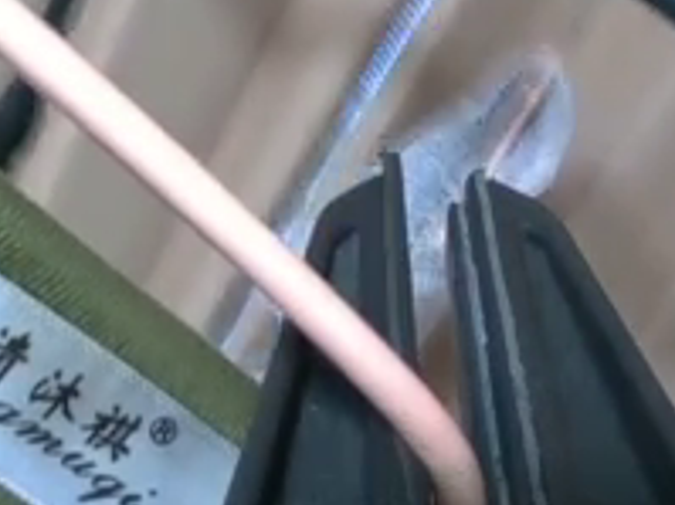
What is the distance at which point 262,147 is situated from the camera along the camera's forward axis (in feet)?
2.87

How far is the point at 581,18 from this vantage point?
2.475ft

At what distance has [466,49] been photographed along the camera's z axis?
2.595 feet

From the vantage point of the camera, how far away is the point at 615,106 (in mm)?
770

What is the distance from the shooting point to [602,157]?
2.599 ft
